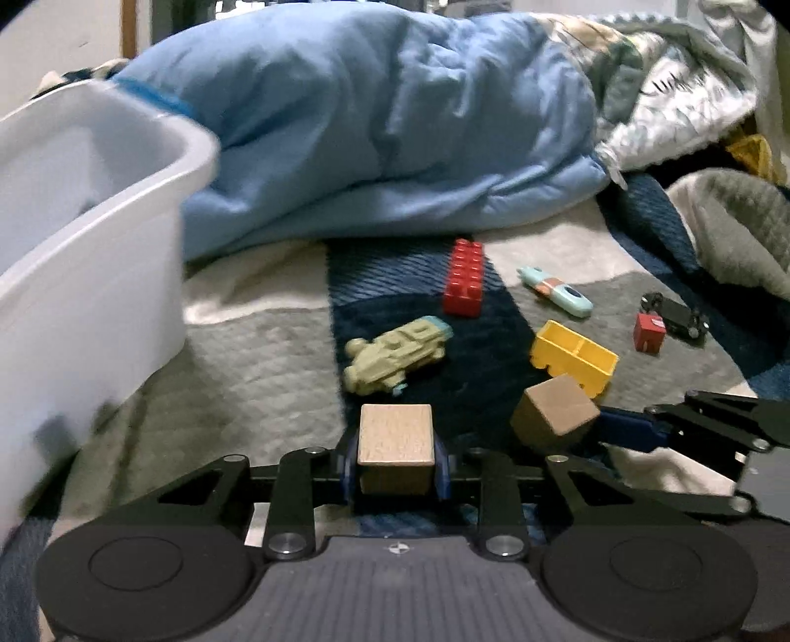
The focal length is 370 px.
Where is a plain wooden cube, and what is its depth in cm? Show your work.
Location: (396, 435)
Edges: (395, 494), (396, 404)
Size in the image = √((396 - 395)² + (494 - 404)²) = 90 px
Real size ≈ 3.6 cm
Distance from the camera = focal length × real size / size in the image = 370 × 3.6 / 90 = 14.8 cm
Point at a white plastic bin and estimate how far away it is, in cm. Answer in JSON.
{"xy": [146, 161], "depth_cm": 14.0}
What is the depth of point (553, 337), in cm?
20.7
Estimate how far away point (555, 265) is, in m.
0.30
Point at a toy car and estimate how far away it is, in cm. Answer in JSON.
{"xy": [379, 366], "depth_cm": 18.0}
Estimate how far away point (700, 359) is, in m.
0.21
